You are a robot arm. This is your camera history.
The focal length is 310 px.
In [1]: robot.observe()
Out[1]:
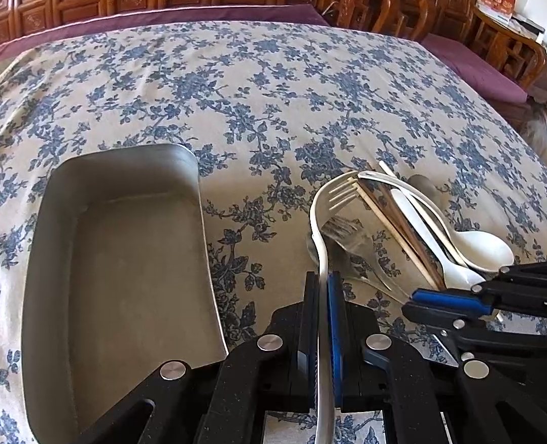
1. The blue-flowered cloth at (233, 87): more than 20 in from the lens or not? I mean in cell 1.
No.
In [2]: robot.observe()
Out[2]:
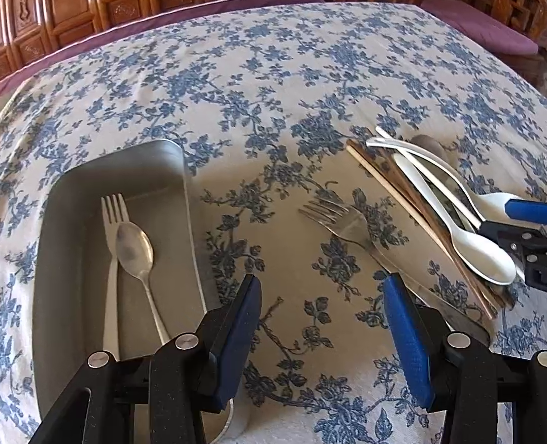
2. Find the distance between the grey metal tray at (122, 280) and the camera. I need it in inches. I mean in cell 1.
In camera coordinates, the grey metal tray at (122, 280) has a depth of 8.2 in.
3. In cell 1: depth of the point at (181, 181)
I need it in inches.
From the lens, the point at (181, 181) is about 9.6 in away.
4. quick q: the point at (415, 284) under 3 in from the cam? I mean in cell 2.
No.
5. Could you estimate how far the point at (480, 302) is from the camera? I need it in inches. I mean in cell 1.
From the look of it, the point at (480, 302) is 6.5 in from the camera.
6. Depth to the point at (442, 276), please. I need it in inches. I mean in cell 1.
Measured from the camera, the point at (442, 276) is 9.3 in away.
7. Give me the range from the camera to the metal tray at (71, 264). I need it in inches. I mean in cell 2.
From where the picture was taken, the metal tray at (71, 264) is about 8.4 in away.
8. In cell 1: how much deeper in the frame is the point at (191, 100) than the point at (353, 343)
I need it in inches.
Subtracting the depth of the point at (353, 343) from that of the point at (191, 100) gives 10.4 in.
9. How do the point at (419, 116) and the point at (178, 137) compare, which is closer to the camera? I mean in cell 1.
Checking the point at (419, 116) against the point at (178, 137), the one with less depth is the point at (178, 137).
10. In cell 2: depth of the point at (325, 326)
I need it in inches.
Along the camera's viewing axis, the point at (325, 326) is 7.5 in out.
